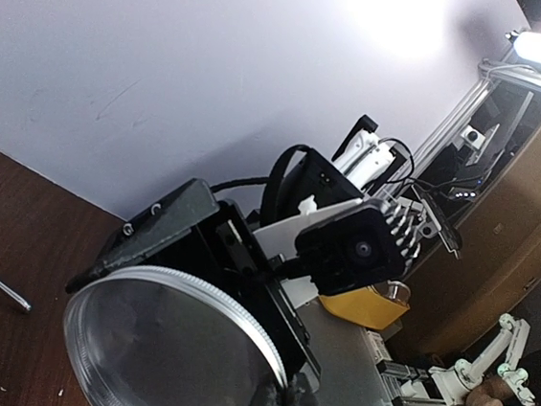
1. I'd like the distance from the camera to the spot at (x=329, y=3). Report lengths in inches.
Roughly 20.1 inches
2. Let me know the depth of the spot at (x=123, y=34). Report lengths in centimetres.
Roughly 48.1 centimetres
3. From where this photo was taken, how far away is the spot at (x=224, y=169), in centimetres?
Roughly 64.5 centimetres
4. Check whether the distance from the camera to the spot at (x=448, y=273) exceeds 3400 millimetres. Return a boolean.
False
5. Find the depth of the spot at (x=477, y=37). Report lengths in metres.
Roughly 0.562 metres
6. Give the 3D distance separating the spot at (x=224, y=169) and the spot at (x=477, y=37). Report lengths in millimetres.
Roughly 642 millimetres
